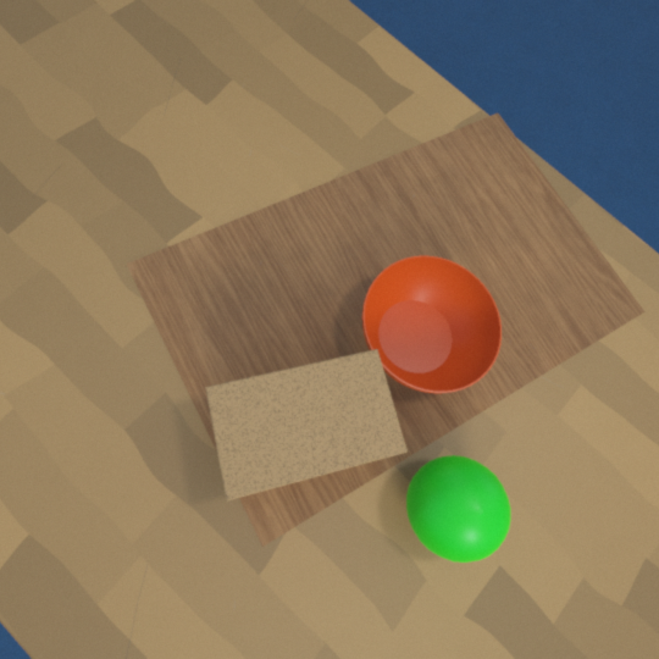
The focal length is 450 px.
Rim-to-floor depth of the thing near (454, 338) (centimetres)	4.1cm
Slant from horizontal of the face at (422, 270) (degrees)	66 degrees
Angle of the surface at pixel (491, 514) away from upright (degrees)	76 degrees
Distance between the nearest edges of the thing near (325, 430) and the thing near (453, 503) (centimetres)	2.3cm
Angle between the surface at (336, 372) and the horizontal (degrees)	0 degrees
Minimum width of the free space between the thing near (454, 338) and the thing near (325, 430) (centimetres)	0.4cm
